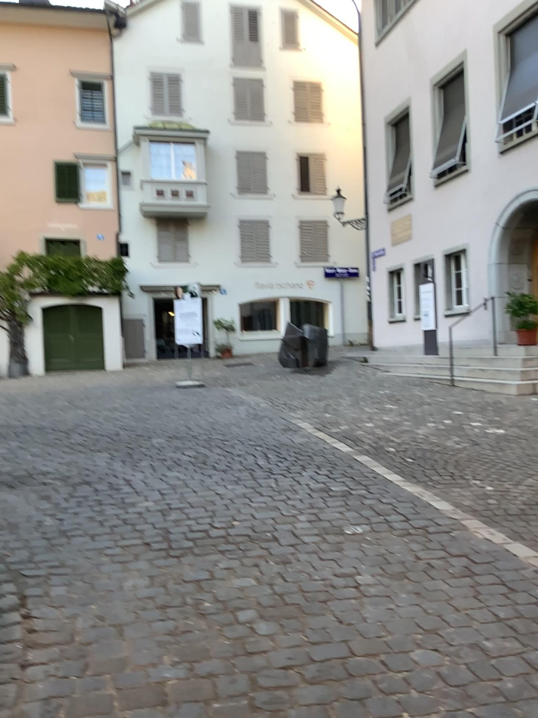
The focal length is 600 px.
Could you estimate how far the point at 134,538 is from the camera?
3658 millimetres

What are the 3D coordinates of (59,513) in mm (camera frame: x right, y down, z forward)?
(-1465, 1136, 4176)

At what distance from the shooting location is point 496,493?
4.54 metres

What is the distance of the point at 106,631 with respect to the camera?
8.32 ft

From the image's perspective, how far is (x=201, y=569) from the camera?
3.19 meters

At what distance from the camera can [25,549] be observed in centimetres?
350

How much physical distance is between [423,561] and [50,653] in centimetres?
197

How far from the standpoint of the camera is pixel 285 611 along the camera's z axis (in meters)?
2.71

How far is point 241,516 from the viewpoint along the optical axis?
4074 mm

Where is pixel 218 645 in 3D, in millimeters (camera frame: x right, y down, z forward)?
(-201, 1200, 2434)

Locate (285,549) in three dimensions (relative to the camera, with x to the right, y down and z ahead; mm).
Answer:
(105, 1157, 3473)

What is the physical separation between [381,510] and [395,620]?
1564 millimetres

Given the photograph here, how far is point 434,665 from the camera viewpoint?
2303 millimetres

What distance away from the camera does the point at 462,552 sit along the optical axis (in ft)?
11.3
